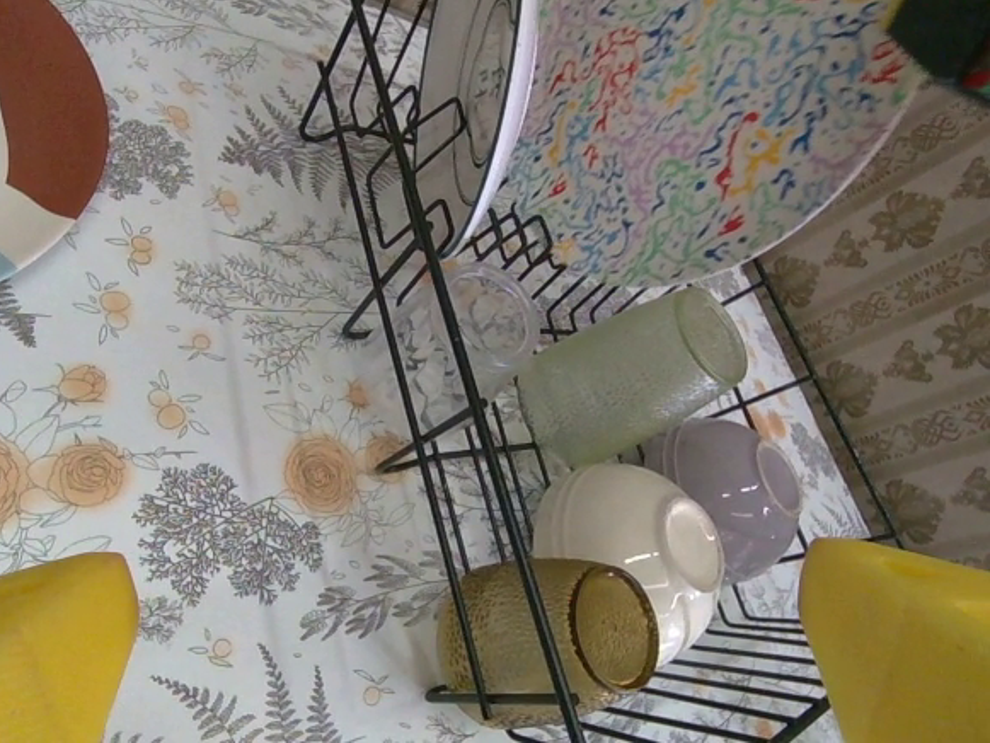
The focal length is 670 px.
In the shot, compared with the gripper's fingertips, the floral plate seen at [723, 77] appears higher.
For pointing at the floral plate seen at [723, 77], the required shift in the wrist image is up.
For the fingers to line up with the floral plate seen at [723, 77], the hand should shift 12.9 cm to the right.
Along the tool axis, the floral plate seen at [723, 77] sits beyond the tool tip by 27.3 cm.
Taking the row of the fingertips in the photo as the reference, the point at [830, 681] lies below it.
